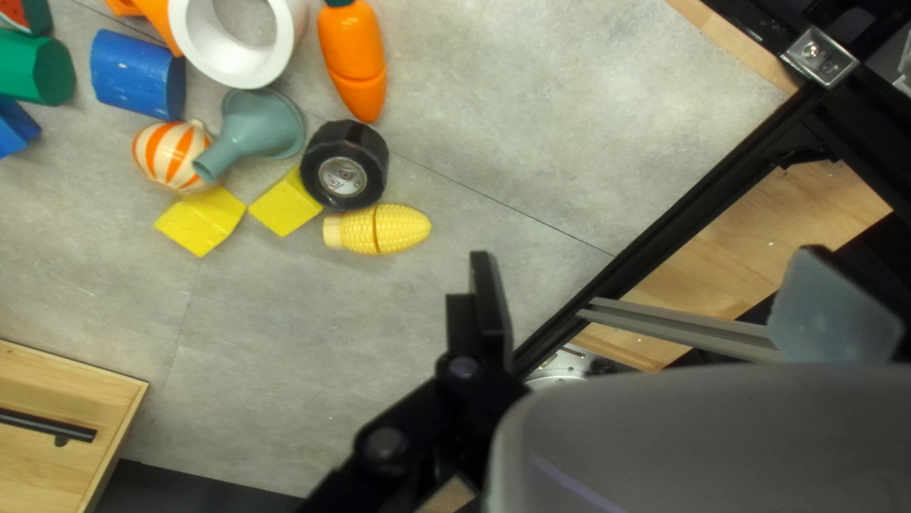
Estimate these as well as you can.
> In the real world, how wide is the yellow corn? A rough figure will do.
36 millimeters
> length the yellow corn please
A rough figure will do.
79 millimeters
> Which of these is closer to the viewer: the carrot or the yellow corn?
the carrot
